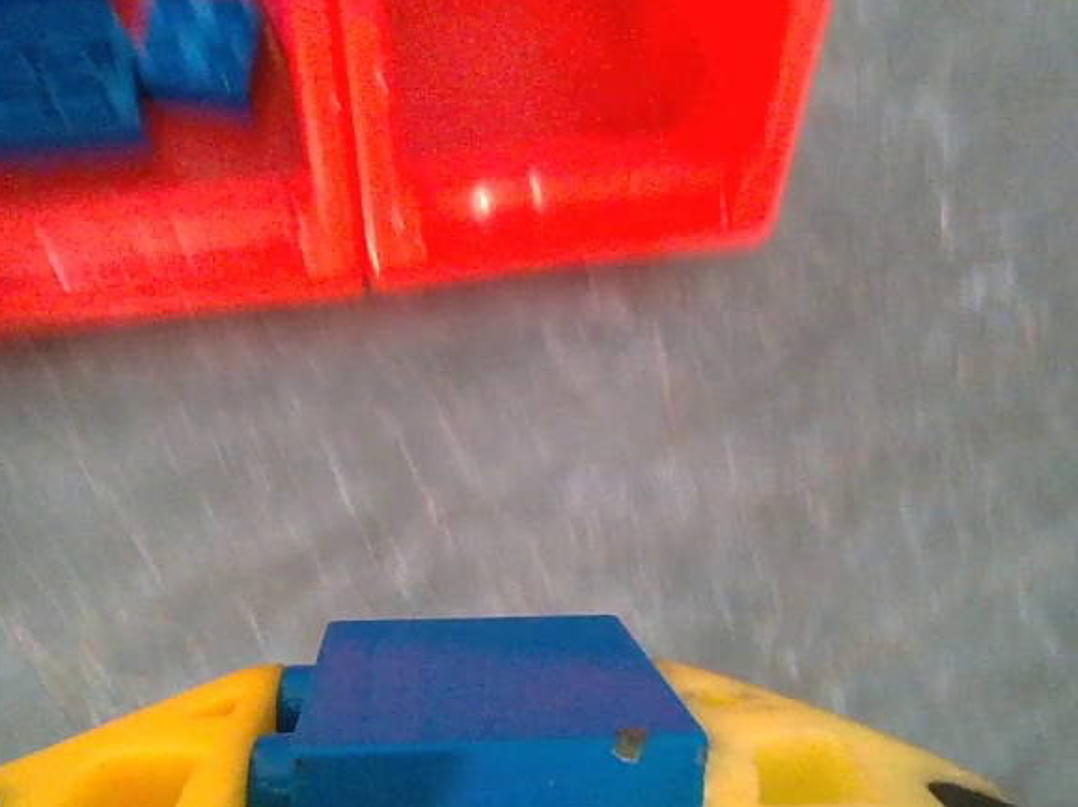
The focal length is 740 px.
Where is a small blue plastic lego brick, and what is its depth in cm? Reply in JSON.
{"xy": [196, 56], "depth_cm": 21.3}
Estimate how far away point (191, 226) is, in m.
0.181
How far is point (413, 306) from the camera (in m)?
0.229
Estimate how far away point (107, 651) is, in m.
0.198
